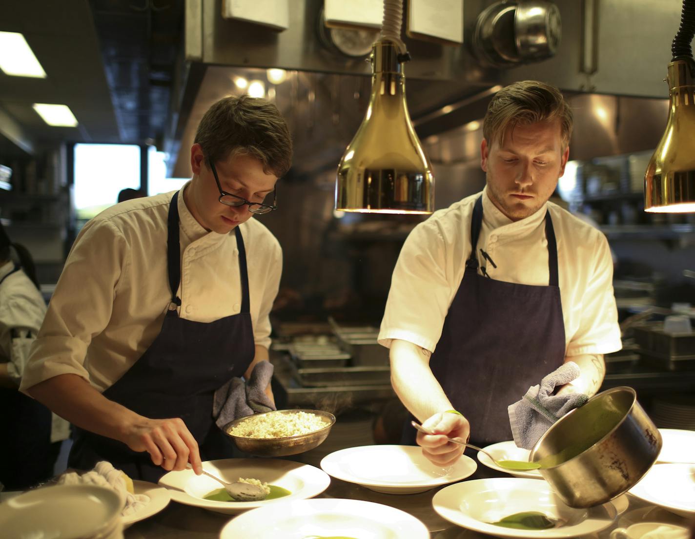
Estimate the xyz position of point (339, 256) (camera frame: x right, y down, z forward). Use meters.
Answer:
(-0.06, -0.10, 4.88)

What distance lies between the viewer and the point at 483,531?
3.64 ft

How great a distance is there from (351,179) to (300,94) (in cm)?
186

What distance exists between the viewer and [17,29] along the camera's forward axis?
2.94m

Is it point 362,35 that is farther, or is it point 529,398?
point 362,35

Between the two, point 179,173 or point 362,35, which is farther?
point 179,173

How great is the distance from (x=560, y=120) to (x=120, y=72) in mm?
3196

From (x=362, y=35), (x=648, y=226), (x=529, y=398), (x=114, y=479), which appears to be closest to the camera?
(x=114, y=479)

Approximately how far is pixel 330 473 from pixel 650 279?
5.26 metres

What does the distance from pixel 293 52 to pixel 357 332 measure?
6.09 feet

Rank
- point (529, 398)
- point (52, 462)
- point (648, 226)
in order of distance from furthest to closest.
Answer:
1. point (648, 226)
2. point (52, 462)
3. point (529, 398)

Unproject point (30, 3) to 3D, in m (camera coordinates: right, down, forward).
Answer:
(-1.33, -1.12, 2.66)

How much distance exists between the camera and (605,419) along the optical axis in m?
1.26

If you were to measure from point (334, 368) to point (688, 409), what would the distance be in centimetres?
177

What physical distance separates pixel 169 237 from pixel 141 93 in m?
3.25

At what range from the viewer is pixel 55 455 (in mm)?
3037

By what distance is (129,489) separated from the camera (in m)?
1.23

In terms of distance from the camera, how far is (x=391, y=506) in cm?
131

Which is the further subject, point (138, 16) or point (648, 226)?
point (648, 226)

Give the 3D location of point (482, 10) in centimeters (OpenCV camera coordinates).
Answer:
(54, -103, 250)

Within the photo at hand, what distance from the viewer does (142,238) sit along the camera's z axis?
5.43 ft

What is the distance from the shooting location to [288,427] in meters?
1.48

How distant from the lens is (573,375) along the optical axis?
1538 millimetres
